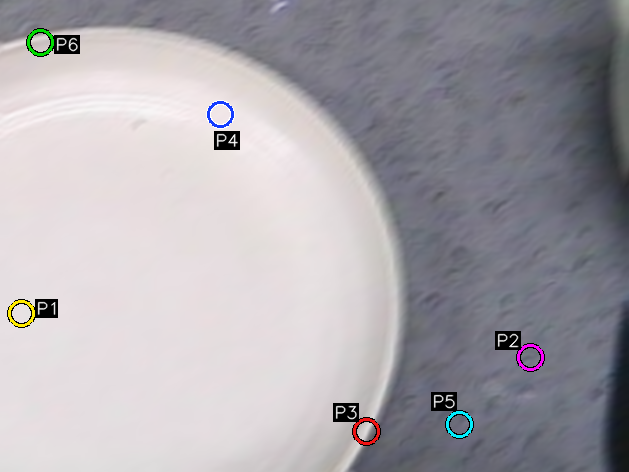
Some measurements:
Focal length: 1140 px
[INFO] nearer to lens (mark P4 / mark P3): mark P3
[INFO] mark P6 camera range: 40.4 cm
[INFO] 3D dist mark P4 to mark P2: 13.4 cm
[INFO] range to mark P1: 37.6 cm
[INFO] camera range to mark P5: 38.2 cm
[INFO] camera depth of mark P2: 39.5 cm
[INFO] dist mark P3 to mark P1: 11.7 cm
